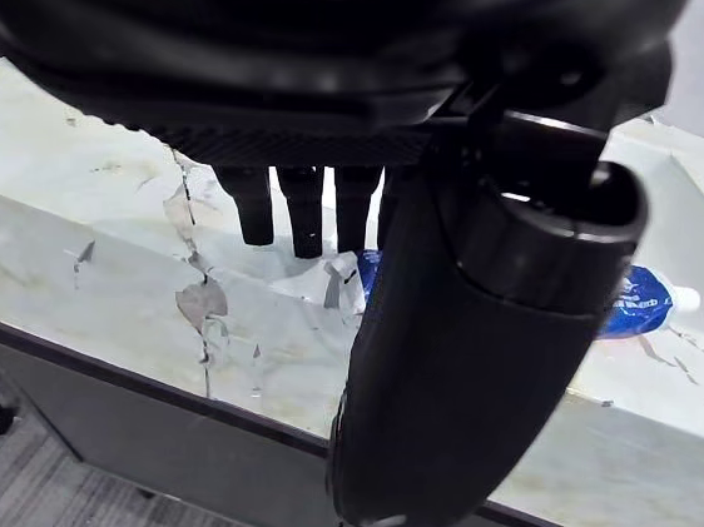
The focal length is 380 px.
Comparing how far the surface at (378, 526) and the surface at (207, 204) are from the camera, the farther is the surface at (207, 204).
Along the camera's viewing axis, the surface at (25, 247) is two hundred thirty-five millimetres out.
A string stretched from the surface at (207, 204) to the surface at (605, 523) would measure three hundred twenty-nine millimetres.
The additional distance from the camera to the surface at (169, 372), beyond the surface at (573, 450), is sixty-nine millimetres.
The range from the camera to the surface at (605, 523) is two hundred thirty-seven millimetres.
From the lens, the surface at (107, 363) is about two hundred eighty-nine millimetres away.
